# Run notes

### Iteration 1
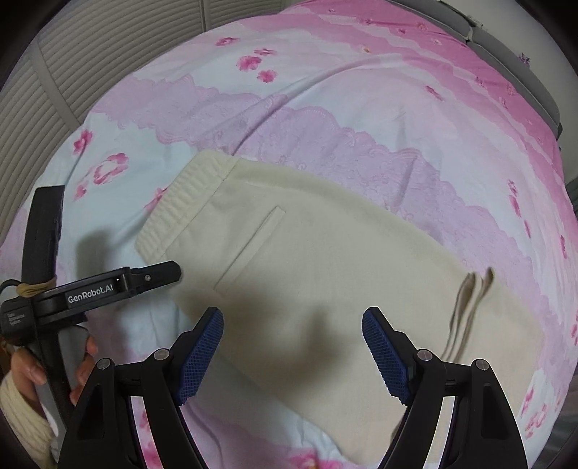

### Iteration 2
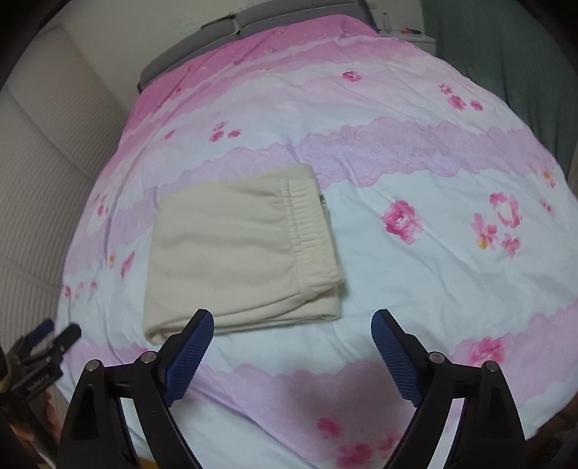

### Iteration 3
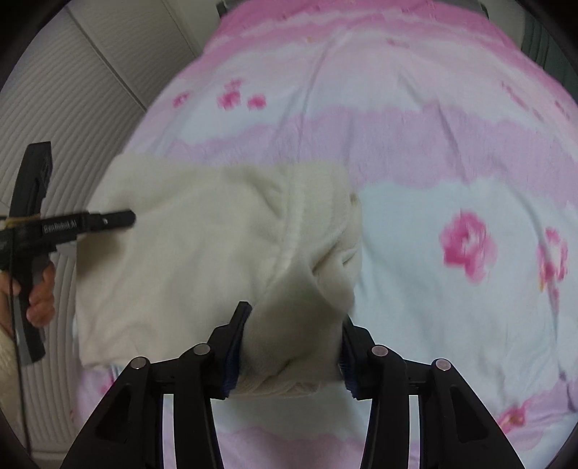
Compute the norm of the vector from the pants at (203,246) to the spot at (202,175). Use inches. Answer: 3.4in
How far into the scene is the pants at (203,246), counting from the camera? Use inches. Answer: 7.1in
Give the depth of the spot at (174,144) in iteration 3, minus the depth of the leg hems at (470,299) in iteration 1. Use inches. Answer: 4.6in
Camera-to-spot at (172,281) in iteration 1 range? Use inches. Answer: 6.7in
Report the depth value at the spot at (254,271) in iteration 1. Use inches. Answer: 7.9in
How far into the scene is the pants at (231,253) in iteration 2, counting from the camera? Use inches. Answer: 10.6in
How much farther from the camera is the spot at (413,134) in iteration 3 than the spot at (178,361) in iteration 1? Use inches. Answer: 5.9in
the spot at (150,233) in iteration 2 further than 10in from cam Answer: yep
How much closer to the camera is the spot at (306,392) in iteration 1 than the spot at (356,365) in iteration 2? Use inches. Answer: 2.3in
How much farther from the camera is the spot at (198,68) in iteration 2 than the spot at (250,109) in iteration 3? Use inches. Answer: 21.9in
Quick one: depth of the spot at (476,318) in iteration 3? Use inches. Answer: 5.5in
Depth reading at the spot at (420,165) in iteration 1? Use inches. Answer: 9.8in
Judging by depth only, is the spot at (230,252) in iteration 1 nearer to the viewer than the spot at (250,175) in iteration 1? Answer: yep
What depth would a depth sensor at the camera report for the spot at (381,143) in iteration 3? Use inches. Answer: 9.0in
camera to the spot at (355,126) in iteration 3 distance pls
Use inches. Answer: 9.6in
